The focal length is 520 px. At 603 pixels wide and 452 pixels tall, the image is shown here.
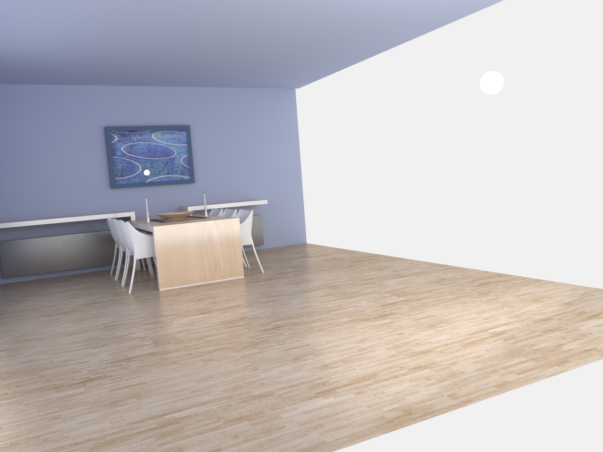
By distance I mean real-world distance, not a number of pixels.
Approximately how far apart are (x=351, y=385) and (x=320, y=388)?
164mm

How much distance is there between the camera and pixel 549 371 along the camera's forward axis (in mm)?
2745

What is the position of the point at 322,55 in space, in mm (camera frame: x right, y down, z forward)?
(279, -2213, 6779)

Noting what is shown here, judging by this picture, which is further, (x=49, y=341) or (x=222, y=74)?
(x=222, y=74)

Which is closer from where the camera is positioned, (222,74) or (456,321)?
(456,321)

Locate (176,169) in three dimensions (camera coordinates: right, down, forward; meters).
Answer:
(-1.93, -0.87, 8.09)

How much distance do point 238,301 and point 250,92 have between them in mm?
4720

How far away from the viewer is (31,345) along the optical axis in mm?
3968

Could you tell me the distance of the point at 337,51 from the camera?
662 centimetres

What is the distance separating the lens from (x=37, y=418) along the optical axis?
2.64m

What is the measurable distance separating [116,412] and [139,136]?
5.85m

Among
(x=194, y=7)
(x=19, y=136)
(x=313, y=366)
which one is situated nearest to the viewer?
(x=313, y=366)

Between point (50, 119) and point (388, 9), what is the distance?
16.2 ft

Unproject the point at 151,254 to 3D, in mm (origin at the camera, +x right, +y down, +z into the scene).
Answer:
(-1698, 322, 5893)

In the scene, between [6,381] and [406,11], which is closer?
[6,381]

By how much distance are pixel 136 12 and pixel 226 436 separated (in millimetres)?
3862

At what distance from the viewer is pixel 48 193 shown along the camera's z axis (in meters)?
7.36

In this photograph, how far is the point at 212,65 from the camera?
688cm

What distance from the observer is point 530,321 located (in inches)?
143

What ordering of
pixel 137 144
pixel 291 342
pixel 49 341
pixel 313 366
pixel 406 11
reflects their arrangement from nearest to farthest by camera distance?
pixel 313 366, pixel 291 342, pixel 49 341, pixel 406 11, pixel 137 144

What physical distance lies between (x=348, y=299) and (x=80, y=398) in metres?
2.50

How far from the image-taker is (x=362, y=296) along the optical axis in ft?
15.7

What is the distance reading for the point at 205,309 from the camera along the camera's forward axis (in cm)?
475
